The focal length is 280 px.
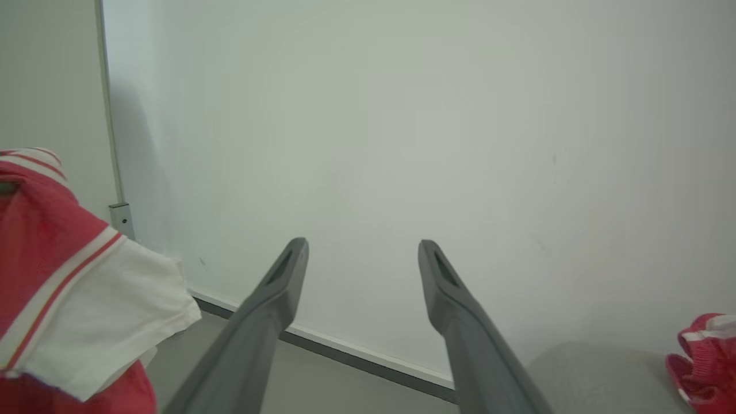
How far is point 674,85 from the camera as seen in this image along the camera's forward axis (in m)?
0.396

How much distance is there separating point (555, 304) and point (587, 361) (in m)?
0.176

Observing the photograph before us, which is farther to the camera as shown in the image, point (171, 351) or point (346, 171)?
point (171, 351)

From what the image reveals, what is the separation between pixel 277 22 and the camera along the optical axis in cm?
59.7

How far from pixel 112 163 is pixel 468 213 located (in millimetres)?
884

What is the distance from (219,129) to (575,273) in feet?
2.856

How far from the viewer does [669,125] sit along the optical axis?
0.411 meters

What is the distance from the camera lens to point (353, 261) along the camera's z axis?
68.4 centimetres

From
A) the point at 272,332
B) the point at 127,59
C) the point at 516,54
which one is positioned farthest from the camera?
the point at 127,59

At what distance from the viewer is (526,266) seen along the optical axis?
54.4cm

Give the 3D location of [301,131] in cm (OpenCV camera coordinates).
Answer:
(-15.0, -22.5, 64.2)

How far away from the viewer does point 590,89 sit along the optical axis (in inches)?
17.29

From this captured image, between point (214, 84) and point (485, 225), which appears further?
point (214, 84)

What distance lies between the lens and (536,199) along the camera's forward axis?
50.8 cm

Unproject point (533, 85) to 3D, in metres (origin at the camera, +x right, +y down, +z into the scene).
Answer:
(0.281, -0.244, 0.466)

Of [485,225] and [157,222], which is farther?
[157,222]

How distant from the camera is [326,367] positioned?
759 mm

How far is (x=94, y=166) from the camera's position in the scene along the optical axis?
0.668 metres

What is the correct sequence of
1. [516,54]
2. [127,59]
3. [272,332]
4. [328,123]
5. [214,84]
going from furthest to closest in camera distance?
[127,59] > [214,84] > [328,123] > [516,54] > [272,332]

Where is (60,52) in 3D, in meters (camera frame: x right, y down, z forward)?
(-0.670, -0.387, 0.563)

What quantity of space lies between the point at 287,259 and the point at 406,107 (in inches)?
20.73

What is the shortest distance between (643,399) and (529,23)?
55.7cm

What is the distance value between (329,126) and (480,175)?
1.092ft
